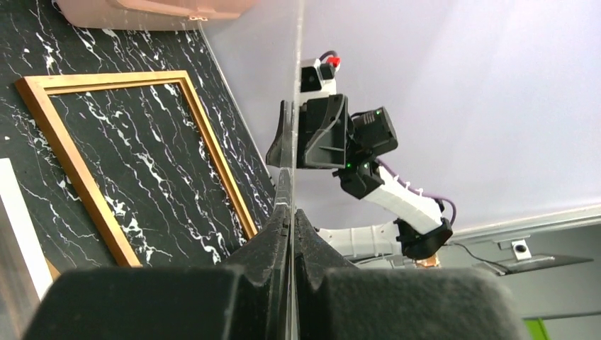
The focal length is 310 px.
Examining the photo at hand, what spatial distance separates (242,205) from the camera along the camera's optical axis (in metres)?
0.735

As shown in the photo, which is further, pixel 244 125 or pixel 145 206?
pixel 244 125

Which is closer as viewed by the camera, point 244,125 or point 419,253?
point 419,253

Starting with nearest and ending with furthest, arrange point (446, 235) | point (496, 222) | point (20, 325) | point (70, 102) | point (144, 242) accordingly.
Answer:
point (20, 325) < point (70, 102) < point (144, 242) < point (446, 235) < point (496, 222)

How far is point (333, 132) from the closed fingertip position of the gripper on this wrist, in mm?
269

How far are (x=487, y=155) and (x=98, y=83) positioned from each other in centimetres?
92.3

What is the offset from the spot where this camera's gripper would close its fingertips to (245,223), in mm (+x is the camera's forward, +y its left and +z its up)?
(590, 117, -104)

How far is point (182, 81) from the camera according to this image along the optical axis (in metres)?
0.654

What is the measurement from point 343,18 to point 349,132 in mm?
448

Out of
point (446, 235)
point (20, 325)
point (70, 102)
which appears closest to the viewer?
point (20, 325)

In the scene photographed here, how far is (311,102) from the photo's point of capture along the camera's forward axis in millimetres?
445

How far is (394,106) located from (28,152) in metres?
0.777

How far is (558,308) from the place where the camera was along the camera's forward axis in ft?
7.073

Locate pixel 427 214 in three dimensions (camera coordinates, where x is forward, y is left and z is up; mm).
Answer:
(625, -271, -86)

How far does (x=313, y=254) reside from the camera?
3.35 inches

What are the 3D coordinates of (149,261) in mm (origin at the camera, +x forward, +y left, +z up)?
(468, 223, -136)

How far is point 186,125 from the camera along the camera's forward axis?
0.641 metres

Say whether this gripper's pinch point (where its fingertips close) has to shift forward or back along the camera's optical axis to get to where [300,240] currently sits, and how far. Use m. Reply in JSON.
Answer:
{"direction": "back", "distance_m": 0.052}

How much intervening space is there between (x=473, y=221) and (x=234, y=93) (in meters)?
0.837

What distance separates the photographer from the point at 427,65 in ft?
2.572

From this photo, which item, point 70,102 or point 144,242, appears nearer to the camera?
point 70,102

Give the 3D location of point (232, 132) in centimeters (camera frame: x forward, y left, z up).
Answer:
(81.2, 16.6, 10.7)

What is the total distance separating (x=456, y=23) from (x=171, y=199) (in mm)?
757

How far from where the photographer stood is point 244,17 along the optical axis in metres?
0.827

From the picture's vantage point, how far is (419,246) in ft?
2.169

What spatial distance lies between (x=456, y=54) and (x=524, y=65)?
0.535 ft

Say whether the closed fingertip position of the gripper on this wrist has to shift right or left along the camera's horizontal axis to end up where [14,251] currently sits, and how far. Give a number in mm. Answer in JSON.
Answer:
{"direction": "left", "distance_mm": 288}
